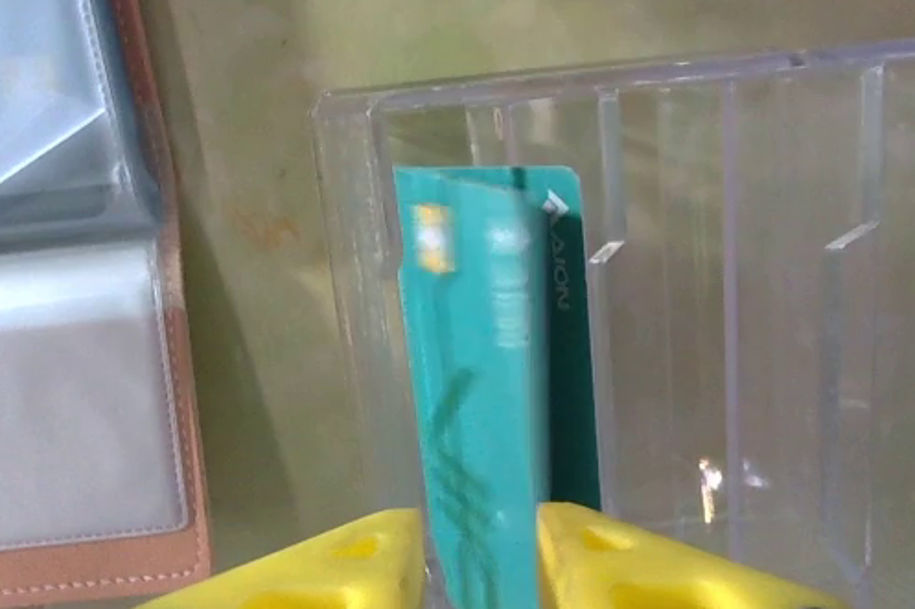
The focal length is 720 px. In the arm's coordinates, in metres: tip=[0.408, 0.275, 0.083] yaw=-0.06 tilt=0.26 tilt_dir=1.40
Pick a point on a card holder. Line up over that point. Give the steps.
Card holder: pixel (21, 350)
Spot straight below the gripper: (468, 368)
Gap right in the picture: about -0.091 m
Gap up in the picture: about 0.012 m
Picture right, in the arm's axes = (cos(yaw), sin(yaw)) = (cos(-0.06), sin(-0.06)) = (0.998, -0.060)
Picture up, in the arm's axes = (-sin(yaw), cos(yaw)) = (0.060, 0.998)
Move = gap right * picture right + gap up * picture up = -0.091 * (0.998, -0.060) + 0.012 * (0.060, 0.998) = (-0.090, 0.017) m
Target = tip + move = (0.408, 0.275) + (-0.090, 0.017) = (0.318, 0.292) m
Distance to move = sqrt((-0.090)^2 + 0.017^2) = 0.092 m
Lined up before moving (within 0.02 m)? 0.092 >= 0.02, so no
